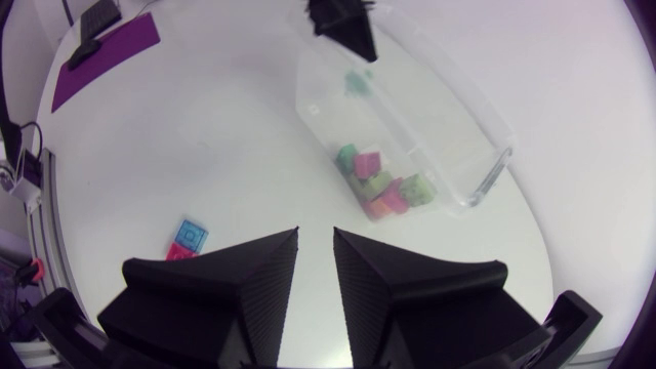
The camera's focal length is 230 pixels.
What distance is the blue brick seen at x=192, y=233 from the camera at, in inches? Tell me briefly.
Maybe 9.6 in.

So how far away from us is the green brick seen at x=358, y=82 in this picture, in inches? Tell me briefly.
Roughly 7.4 in from the viewpoint.

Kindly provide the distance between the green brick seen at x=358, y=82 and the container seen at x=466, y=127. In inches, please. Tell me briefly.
Somewhere around 7.7 in.

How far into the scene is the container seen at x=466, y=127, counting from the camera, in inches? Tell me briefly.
Around 10.9 in.

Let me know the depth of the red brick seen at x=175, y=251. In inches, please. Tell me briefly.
It's about 8.9 in away.

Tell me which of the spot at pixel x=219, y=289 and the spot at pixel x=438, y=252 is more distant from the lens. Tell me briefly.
Farther: the spot at pixel x=438, y=252

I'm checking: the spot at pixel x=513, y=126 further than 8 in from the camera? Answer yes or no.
yes

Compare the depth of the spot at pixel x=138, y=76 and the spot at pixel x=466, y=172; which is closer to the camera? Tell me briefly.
I'd say the spot at pixel x=466, y=172.

